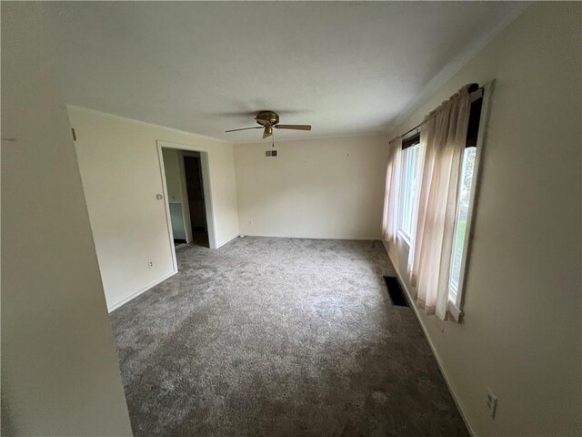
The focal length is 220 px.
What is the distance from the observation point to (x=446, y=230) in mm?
1396

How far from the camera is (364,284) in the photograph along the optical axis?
9.61ft

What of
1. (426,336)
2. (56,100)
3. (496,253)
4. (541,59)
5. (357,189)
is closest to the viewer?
(56,100)

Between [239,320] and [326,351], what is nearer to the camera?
[326,351]

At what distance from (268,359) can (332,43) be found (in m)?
2.24

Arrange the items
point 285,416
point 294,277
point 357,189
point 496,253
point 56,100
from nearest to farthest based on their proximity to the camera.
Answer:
point 56,100 < point 496,253 < point 285,416 < point 294,277 < point 357,189

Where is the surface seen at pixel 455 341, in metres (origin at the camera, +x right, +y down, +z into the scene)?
(1.12, 0.84, 1.48)

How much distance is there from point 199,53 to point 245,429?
224 cm

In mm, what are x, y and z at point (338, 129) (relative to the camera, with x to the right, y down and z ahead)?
(817, -1518, 3709)

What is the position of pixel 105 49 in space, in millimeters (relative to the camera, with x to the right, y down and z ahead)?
(-1012, -923, 1185)

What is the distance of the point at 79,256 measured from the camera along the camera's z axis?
2.00 ft

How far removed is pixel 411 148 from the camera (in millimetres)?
3098

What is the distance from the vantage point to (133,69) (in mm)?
1421

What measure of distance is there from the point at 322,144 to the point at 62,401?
4612mm

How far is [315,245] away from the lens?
179 inches

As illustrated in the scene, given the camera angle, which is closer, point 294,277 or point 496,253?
point 496,253

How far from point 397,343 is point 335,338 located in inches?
21.4

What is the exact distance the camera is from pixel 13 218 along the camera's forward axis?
47cm

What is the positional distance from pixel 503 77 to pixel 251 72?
4.64 ft

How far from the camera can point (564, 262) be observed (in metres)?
0.74

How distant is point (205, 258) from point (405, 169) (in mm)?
3686

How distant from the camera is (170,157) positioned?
441cm

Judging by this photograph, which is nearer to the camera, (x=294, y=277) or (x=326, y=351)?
(x=326, y=351)
